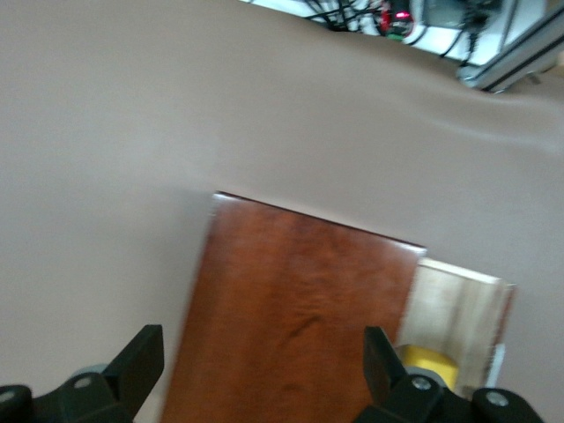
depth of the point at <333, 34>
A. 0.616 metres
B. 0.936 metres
A
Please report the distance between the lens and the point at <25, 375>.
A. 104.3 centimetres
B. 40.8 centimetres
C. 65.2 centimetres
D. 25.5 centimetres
C
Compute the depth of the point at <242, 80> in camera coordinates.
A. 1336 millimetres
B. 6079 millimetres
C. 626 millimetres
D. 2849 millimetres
C
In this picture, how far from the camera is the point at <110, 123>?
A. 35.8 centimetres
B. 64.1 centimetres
B
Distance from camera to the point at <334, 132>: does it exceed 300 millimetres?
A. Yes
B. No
A
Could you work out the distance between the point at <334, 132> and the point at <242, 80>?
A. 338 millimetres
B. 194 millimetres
B
